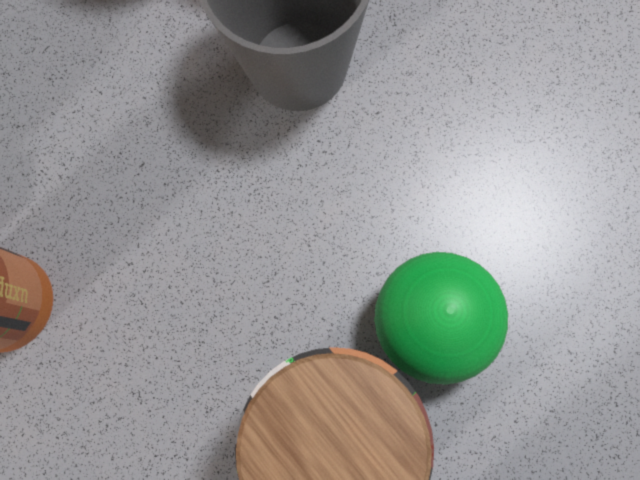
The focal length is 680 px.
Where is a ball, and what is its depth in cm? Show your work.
Location: (441, 318)
Edge pixels: (375, 318), (507, 318)
Size in the image = 507 − 375 = 132 px
Real size ≈ 6.3 cm
Distance = focal length × real size / size in the image = 680 × 6.3 / 132 = 32.5 cm
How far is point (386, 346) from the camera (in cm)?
33.4
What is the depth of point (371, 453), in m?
0.27
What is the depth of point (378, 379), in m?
0.27
